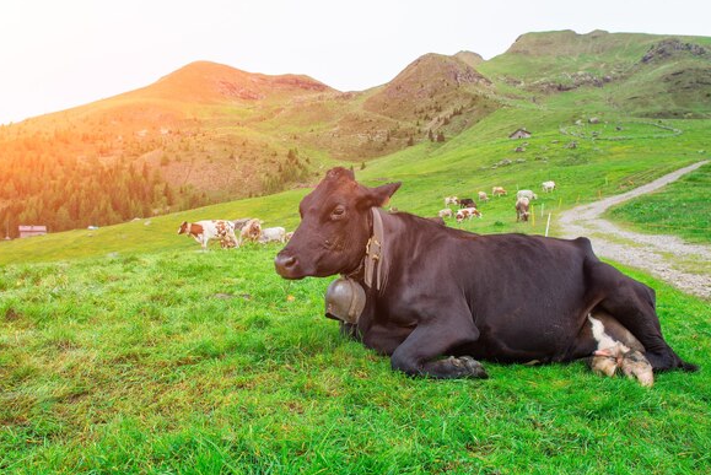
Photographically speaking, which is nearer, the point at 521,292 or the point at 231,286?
the point at 521,292

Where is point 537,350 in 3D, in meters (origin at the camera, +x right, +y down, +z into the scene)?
(2.29, 1.43, 5.62)

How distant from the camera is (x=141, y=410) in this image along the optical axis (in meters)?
3.85

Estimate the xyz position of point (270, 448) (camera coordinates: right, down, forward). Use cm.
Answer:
(-59, 146, 306)

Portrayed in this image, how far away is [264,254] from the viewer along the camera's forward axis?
1750 centimetres

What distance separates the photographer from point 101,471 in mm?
2839

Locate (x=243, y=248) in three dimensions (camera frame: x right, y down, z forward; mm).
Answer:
(-5526, 545, 21676)

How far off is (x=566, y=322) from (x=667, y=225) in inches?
941

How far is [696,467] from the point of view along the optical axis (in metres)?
3.49

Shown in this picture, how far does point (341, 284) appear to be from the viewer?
18.0 feet

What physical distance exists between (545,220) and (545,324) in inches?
1112

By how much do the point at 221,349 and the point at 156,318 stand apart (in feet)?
7.58

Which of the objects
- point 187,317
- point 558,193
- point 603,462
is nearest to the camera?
point 603,462

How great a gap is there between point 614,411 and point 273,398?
3.19 meters

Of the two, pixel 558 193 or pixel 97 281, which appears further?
pixel 558 193

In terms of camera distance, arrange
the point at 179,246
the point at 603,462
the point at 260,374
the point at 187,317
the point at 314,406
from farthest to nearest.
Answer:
the point at 179,246 > the point at 187,317 > the point at 260,374 > the point at 314,406 > the point at 603,462

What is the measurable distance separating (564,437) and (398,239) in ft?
9.66

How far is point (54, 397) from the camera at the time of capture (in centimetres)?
403

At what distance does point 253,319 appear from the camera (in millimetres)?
6938

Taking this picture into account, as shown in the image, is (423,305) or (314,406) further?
(423,305)

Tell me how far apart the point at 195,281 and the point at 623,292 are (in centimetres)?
886

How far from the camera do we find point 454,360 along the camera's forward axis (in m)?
5.07

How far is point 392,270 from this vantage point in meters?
5.63
